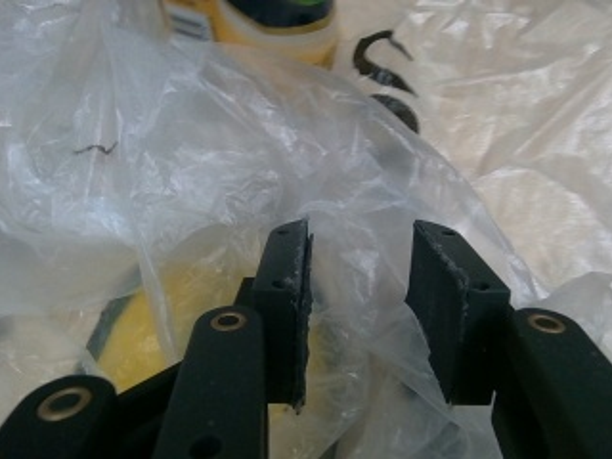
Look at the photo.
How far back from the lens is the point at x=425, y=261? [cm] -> about 9.0 centimetres
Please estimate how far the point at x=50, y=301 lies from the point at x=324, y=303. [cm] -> about 7.2 centimetres
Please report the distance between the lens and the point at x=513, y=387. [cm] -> about 6.7 centimetres
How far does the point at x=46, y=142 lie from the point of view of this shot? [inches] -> about 4.5 inches
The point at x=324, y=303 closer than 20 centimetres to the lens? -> yes
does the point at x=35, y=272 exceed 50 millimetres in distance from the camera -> yes
